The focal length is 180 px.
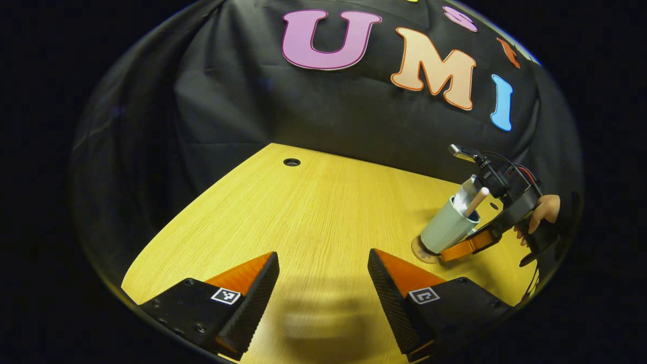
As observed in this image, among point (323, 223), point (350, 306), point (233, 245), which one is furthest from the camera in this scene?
point (323, 223)

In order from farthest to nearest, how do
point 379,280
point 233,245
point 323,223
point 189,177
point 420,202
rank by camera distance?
1. point 189,177
2. point 420,202
3. point 323,223
4. point 233,245
5. point 379,280

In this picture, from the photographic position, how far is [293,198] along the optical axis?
0.405 m

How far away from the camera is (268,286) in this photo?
0.104 m

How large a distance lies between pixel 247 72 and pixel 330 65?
1.014 ft

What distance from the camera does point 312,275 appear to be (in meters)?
0.239

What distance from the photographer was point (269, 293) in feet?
0.333

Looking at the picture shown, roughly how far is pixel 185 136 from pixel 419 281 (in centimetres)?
92.2

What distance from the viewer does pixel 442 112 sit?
0.485m

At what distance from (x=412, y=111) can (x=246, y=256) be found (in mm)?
668

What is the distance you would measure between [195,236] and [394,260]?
0.323 metres

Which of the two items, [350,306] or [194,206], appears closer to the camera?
[350,306]

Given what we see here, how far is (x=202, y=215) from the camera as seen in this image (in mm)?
291

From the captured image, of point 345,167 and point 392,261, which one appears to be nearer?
point 392,261

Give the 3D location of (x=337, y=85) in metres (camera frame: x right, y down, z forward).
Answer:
(0.048, -0.368, 0.497)

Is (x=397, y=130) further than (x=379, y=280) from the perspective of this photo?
Yes

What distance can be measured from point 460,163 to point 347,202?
587 millimetres

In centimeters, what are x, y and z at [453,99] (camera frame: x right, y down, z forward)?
(48.2, -34.5, 43.8)

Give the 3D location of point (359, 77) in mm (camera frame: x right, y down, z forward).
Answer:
(117, -389, 470)

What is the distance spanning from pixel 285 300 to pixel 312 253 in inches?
4.26

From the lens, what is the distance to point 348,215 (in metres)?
0.382

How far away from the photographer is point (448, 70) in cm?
36.8

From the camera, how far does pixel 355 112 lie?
1.819 ft
